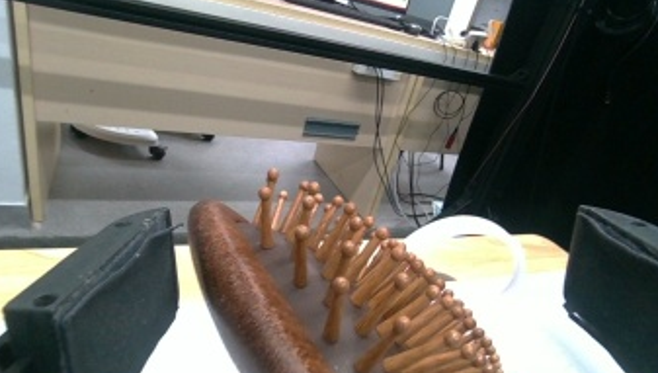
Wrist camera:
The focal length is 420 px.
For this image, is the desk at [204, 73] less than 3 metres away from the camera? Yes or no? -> yes
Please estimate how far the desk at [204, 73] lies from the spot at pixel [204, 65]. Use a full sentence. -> The distance from the desk at [204, 73] to the spot at pixel [204, 65] is 0.02 metres.
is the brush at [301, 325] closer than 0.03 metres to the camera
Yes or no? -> no
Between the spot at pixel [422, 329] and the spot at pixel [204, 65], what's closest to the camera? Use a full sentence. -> In the comparison between the spot at pixel [422, 329] and the spot at pixel [204, 65], the closer to the camera is the spot at pixel [422, 329].
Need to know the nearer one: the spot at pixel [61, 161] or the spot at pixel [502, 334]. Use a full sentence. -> Looking at the spot at pixel [61, 161] and the spot at pixel [502, 334], the camera sits closer to the spot at pixel [502, 334].
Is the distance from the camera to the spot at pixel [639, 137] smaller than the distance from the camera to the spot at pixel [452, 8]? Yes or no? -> yes
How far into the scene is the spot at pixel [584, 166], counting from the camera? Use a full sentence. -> The estimated depth of the spot at pixel [584, 166] from the camera is 1.36 metres.
